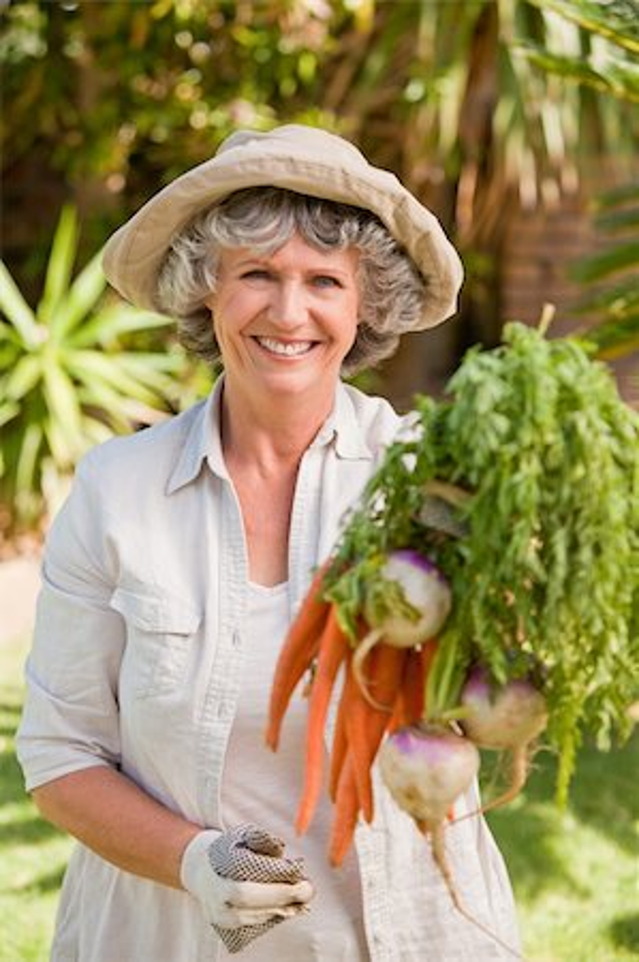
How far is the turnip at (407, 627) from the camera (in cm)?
156.2
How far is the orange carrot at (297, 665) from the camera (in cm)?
179.6
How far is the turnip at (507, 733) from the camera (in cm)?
159.6
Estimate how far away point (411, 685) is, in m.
1.732
